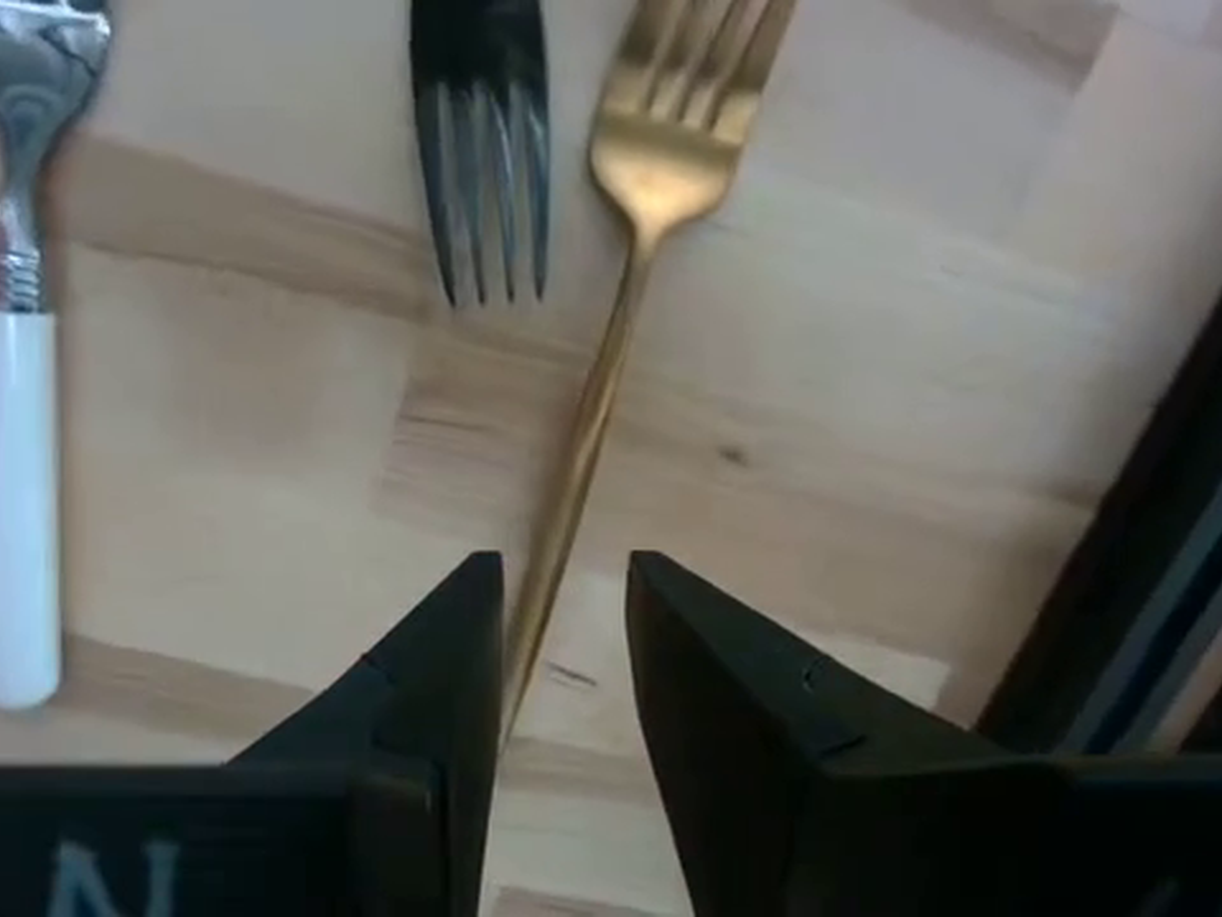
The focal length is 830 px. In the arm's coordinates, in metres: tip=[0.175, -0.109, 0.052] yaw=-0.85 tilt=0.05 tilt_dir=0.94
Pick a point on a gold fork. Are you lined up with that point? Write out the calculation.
Gold fork: pixel (665, 179)
Going straight down, the gripper lands at: (561, 440)
Gap right in the image ≈ 0.018 m
Gap up in the image ≈ 0.052 m
Image right, in the arm's axes = (cos(yaw), sin(yaw)) = (cos(-0.85), sin(-0.85)) = (0.660, -0.751)
Image up, in the arm's axes = (-sin(yaw), cos(yaw)) = (0.751, 0.660)
Move = gap right × image right + gap up × image up = 0.018 × (0.660, -0.751) + 0.052 × (0.751, 0.660) = (0.051, 0.021) m
Goal = tip + move = (0.175, -0.109) + (0.051, 0.021) = (0.226, -0.088) m
Length of the move = √(0.051² + 0.021²) = 0.055 m
Lined up (within 0.02 m)? 0.055 ≥ 0.02, so no
